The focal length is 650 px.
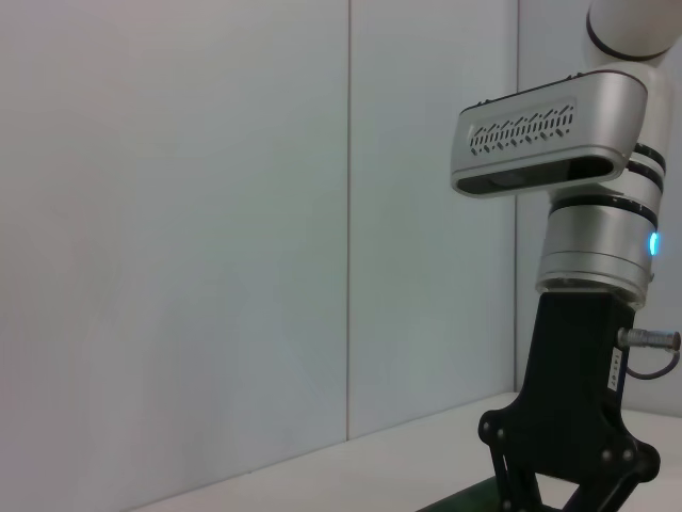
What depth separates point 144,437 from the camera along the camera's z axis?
540mm

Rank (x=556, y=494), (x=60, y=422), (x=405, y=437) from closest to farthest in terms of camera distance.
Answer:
(x=60, y=422), (x=556, y=494), (x=405, y=437)

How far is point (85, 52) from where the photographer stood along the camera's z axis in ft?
1.600

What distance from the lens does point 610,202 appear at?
0.352 meters

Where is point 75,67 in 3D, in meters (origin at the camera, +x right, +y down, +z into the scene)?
(-0.190, -0.141, 0.483)

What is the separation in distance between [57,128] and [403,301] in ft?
1.448

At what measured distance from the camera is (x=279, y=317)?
639 mm

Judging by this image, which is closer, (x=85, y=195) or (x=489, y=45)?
(x=85, y=195)

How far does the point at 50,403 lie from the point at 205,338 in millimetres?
138

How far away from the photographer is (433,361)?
2.719 ft

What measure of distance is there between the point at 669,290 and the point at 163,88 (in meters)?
0.670

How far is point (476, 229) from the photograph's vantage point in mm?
888

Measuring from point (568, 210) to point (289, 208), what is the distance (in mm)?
328

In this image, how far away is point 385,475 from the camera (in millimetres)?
619

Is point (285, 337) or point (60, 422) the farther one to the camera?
point (285, 337)

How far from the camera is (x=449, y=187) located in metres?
0.834

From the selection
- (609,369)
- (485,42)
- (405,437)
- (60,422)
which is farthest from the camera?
(485,42)

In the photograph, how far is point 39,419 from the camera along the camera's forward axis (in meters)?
0.479

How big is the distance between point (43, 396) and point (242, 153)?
10.34 inches

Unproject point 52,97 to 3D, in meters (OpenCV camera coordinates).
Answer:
(-0.203, -0.117, 0.472)

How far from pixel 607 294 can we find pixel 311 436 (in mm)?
413

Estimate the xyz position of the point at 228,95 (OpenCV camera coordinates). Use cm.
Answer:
(-9.4, -14.6, 58.0)

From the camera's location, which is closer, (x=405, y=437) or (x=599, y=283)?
(x=599, y=283)
